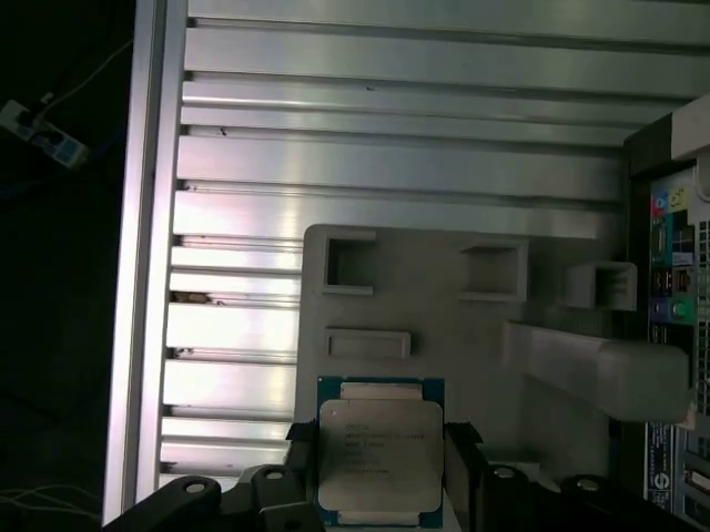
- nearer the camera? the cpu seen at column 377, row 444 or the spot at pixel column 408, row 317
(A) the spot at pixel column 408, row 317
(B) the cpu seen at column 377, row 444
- (B) the cpu seen at column 377, row 444
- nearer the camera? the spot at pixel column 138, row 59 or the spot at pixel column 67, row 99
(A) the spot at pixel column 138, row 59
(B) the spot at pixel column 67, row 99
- (A) the spot at pixel column 138, row 59
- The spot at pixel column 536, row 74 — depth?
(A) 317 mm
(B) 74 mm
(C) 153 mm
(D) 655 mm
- (A) 317 mm
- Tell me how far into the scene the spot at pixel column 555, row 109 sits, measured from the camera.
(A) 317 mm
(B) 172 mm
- (A) 317 mm
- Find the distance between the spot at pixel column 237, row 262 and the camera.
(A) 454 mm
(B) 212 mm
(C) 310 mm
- (C) 310 mm
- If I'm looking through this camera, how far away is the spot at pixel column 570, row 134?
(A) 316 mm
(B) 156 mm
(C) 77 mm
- (A) 316 mm
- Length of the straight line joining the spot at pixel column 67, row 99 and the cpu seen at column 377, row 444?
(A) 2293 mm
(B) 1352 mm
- (B) 1352 mm
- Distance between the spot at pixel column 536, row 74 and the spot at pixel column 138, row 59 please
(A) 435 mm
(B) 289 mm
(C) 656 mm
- (B) 289 mm
